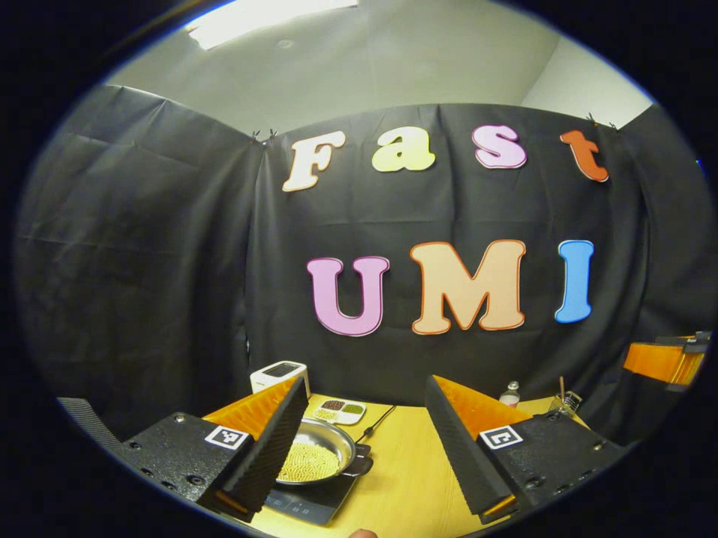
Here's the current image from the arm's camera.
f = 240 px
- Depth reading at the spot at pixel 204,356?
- 29.6 in
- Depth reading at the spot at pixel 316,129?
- 37.5 in
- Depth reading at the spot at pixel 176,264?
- 26.5 in
